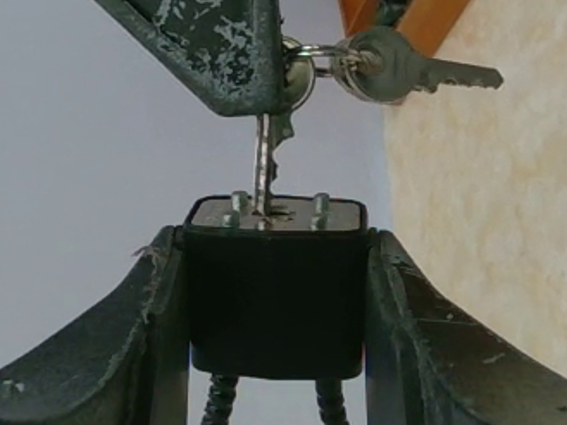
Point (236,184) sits 0.76 m from the camera.
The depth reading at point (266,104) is 0.13 m.
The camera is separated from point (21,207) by 0.69 m.
